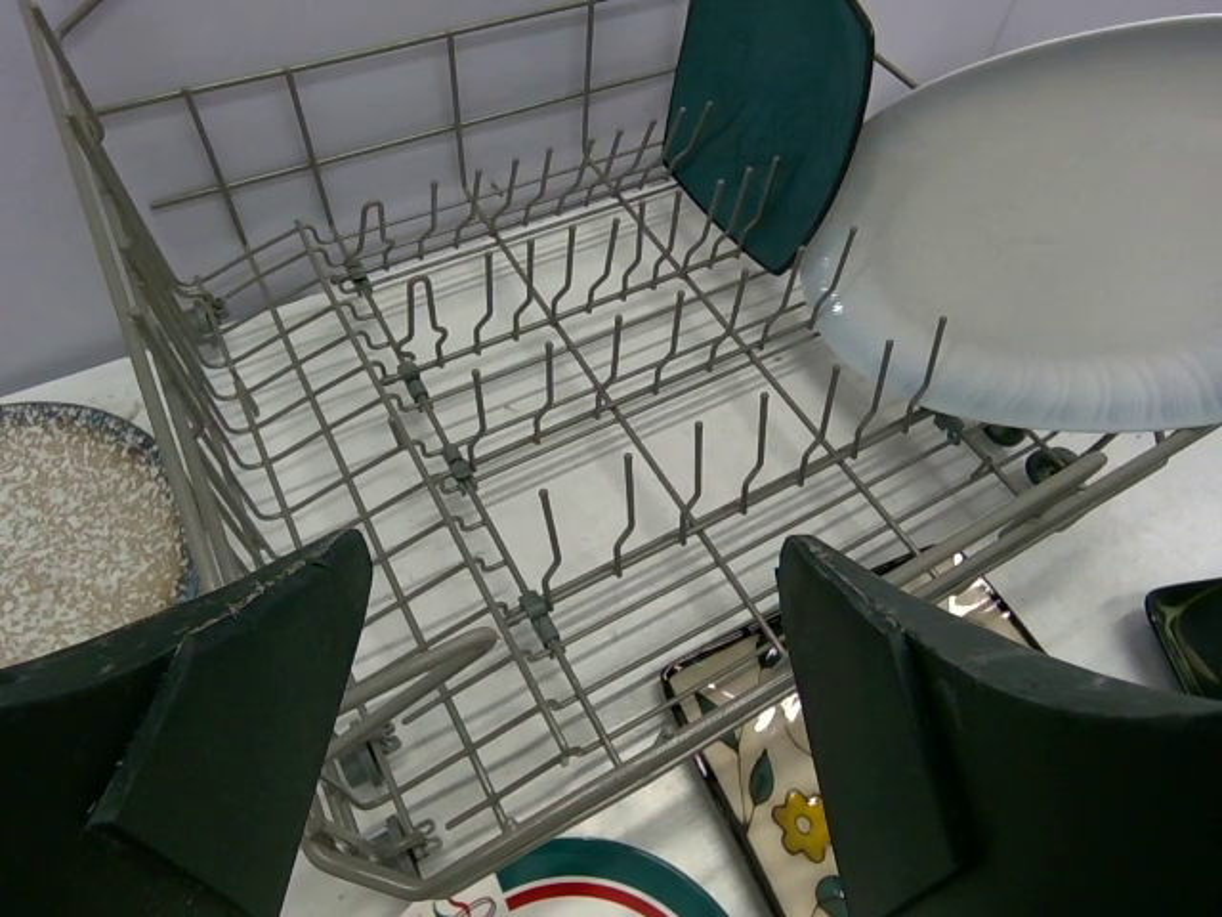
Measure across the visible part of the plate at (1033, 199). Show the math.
True size ≈ 19.4 cm
Opposite edges: (1011, 54), (1011, 425)
Size in the image = 425 - 54 = 371 px
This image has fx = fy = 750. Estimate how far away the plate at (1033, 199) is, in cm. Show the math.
Depth = focal length · true size / size in the image = 750 · 19.4 / 371 = 39.2 cm
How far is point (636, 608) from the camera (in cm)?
45.1
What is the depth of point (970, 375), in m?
0.443
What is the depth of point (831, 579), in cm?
11.6
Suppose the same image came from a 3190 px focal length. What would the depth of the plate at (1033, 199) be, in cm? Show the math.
Depth = focal length · true size / size in the image = 3190 · 19.4 / 371 = 166.8 cm
